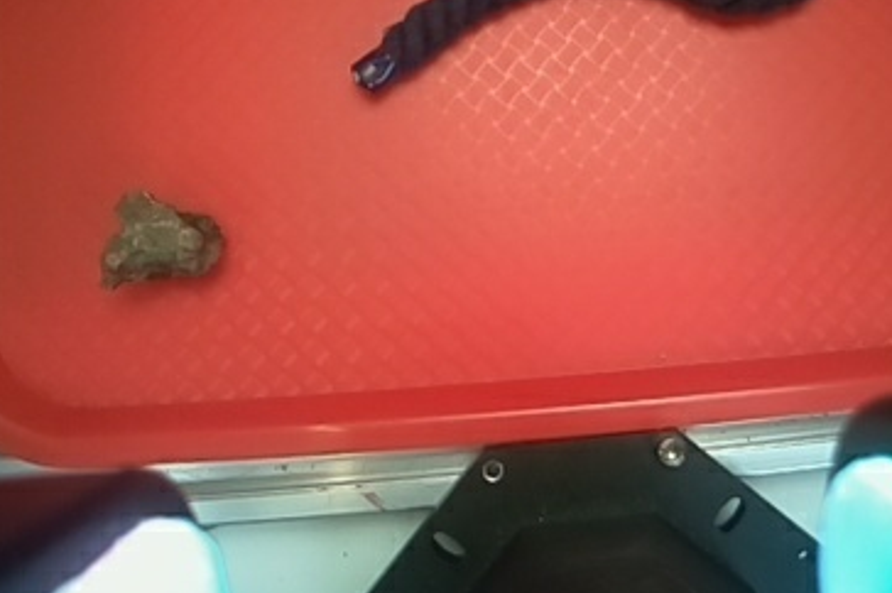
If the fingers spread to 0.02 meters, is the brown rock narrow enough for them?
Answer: no
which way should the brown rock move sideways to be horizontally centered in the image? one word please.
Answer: right
